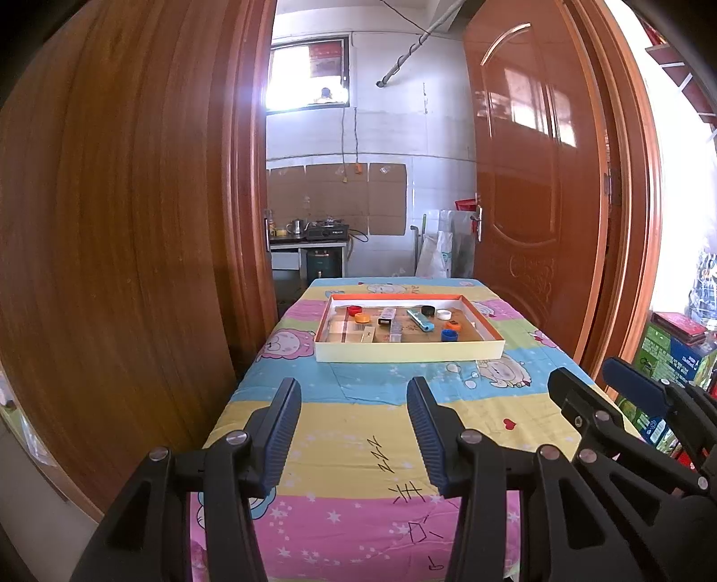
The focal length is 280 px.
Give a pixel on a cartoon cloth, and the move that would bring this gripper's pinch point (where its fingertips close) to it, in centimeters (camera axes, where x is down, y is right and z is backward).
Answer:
(358, 442), offset (9.8, 0.3, -12.7)

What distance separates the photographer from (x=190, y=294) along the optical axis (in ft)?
0.907

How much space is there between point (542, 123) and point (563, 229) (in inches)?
15.01

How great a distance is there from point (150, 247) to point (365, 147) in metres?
2.396

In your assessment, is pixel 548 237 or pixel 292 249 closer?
pixel 548 237

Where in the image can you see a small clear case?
(396, 329)

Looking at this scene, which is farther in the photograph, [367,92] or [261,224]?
[367,92]

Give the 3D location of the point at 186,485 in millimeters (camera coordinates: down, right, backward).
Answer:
(54, -53, -60)

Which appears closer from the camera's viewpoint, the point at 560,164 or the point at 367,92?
the point at 560,164

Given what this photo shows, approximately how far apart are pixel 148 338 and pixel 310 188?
7.744 ft

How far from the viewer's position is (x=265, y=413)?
0.090 meters

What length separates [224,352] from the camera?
0.357 metres

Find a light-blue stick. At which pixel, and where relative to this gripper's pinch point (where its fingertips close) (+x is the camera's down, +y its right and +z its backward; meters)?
[420, 319], offset (-0.022, 0.121, -0.378)

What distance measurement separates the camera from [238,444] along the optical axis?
7.1 centimetres

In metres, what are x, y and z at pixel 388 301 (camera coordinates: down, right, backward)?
(-0.024, 0.071, -0.605)

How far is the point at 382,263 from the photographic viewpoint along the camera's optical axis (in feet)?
7.999

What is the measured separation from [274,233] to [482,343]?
2286 mm

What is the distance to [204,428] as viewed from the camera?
0.284 meters

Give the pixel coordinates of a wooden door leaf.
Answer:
(112, 247)

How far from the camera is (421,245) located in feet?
7.674

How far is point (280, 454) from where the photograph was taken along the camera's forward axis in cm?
8.1
